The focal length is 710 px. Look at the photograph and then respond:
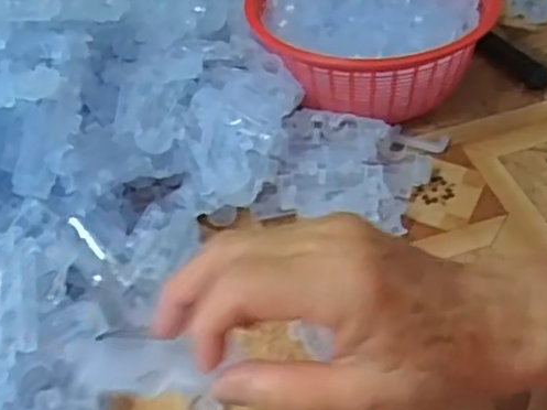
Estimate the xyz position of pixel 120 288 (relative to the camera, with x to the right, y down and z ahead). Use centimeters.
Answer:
(-9.0, 4.8, 41.5)

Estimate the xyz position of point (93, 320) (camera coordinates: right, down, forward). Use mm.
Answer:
(-96, 60, 376)

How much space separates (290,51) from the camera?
1.669ft

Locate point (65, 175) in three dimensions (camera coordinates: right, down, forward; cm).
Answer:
(-12.2, -1.7, 40.9)

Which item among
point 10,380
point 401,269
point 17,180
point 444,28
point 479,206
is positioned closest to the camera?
point 401,269

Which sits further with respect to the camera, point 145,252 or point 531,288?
point 145,252

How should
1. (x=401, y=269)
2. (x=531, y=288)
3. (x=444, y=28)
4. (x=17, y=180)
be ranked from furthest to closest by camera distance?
(x=444, y=28)
(x=17, y=180)
(x=531, y=288)
(x=401, y=269)

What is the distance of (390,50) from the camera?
53.5cm

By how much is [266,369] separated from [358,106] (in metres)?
0.289

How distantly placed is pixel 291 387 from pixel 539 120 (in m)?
0.356

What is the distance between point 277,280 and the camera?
0.267 metres

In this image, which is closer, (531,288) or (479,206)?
(531,288)

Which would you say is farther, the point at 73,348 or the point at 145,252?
the point at 145,252

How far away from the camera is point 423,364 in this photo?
10.71 inches

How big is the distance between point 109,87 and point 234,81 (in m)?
0.093

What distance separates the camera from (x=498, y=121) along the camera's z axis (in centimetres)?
55.2

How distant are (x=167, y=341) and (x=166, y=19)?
33.2cm

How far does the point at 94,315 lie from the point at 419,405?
0.590 feet

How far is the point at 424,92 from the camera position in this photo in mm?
523

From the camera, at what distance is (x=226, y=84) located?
0.520 meters

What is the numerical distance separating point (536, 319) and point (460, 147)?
25.5cm

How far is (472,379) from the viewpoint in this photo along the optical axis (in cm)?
28.3

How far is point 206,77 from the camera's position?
527mm
